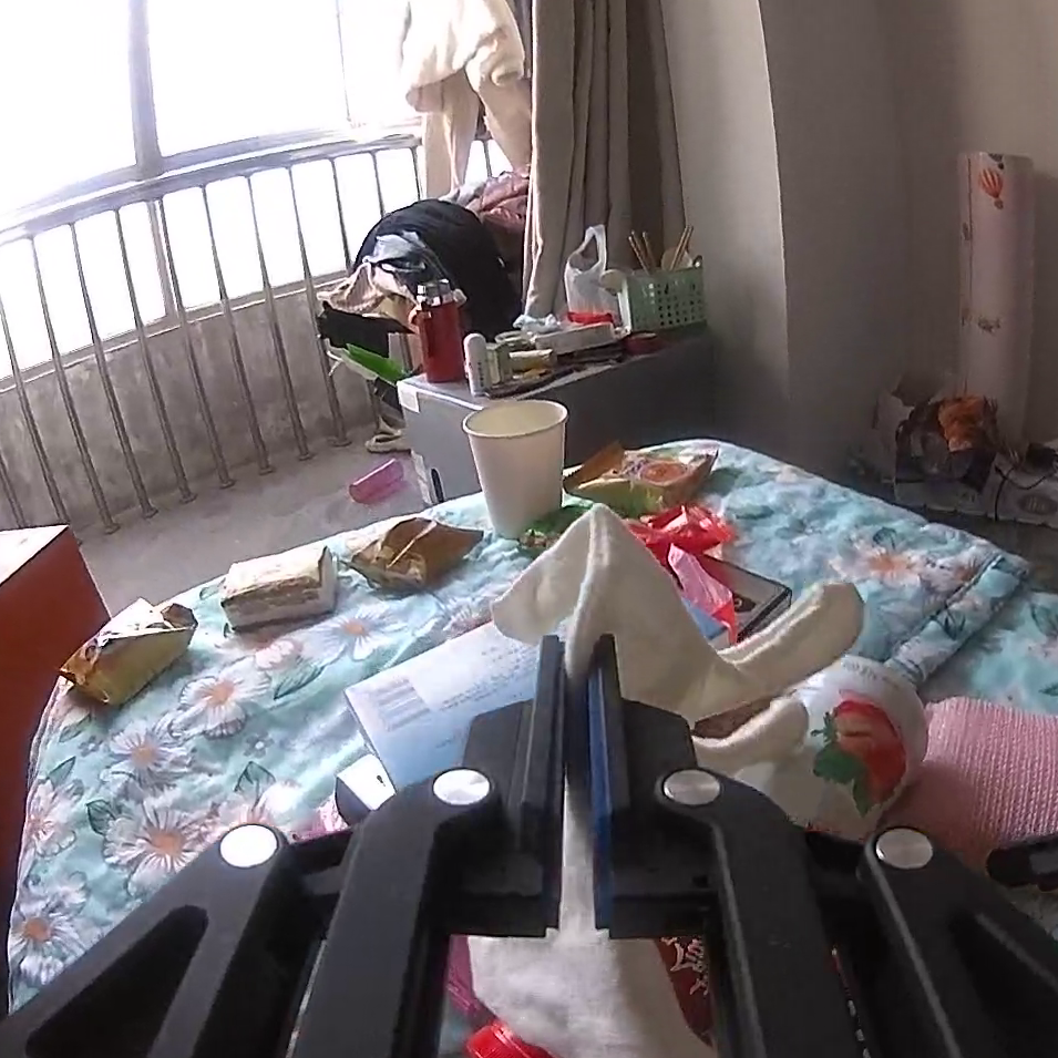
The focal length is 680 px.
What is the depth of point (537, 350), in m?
1.274
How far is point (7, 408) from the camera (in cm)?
154.3
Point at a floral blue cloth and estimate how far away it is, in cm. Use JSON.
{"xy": [245, 727], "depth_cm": 30.8}
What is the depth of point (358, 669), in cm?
34.1
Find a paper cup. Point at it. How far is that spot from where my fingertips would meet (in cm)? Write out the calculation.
Where the fingertips would meet: at (579, 665), depth ≈ 13.1 cm
Paper cup: at (516, 438), depth ≈ 43.5 cm
Ahead = object depth - fingertip depth = 43.5 - 13.1 = 30.4 cm
Right of the fingertips ≈ -4.1 cm
Down from the fingertips ≈ -6.7 cm
Total distance = sqrt(ahead^2 + right^2 + down^2) = sqrt(30.4^2 + (-4.1)^2 + (-6.7)^2) = 31.4 cm
